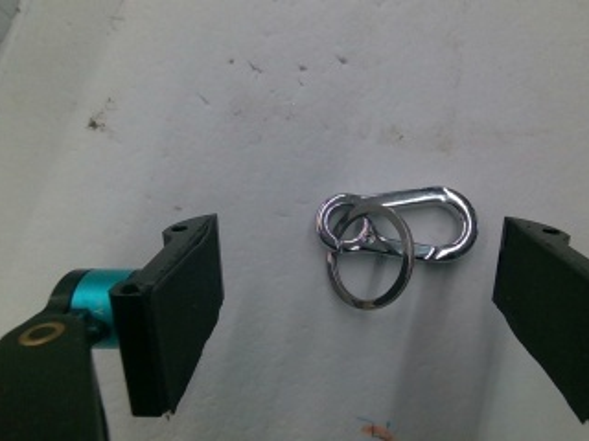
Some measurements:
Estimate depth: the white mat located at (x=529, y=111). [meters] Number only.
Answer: 0.126
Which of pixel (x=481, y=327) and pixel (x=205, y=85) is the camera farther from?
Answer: pixel (x=205, y=85)
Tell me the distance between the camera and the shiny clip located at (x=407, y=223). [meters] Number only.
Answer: 0.123
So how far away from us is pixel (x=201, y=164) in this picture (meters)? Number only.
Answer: 0.134
